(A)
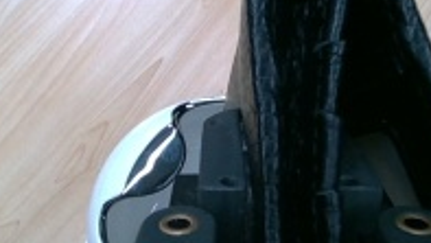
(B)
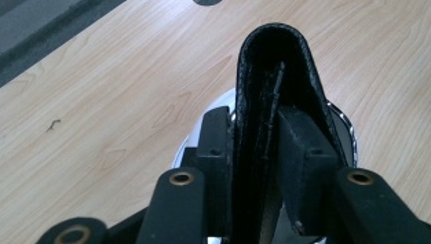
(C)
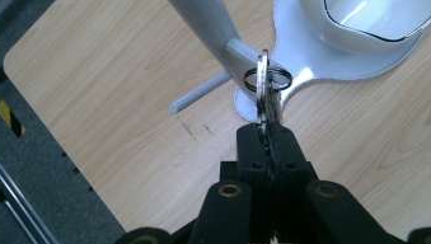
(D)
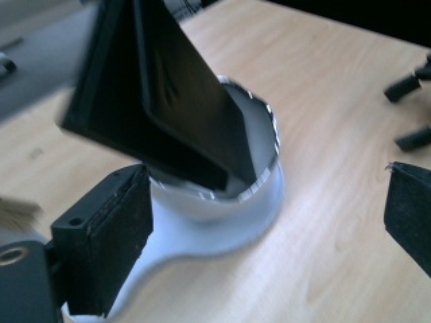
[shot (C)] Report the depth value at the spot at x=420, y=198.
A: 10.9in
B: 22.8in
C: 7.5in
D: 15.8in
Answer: A
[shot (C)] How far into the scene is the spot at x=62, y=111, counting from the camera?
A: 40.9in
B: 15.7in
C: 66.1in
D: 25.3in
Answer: B
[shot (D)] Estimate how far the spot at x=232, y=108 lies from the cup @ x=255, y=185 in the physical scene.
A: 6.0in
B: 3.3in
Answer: B
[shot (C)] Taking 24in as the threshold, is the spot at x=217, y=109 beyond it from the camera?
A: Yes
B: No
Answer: B
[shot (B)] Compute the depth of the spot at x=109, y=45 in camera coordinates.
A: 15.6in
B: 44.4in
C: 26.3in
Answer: A
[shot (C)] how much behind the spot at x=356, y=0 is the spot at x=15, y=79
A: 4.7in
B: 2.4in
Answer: A
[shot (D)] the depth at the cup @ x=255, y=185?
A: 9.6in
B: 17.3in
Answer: A
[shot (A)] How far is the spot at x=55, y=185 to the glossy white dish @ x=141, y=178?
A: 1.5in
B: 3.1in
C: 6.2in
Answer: C
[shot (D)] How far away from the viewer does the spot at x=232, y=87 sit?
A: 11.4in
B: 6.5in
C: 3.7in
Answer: A
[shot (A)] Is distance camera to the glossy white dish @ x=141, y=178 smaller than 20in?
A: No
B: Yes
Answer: B
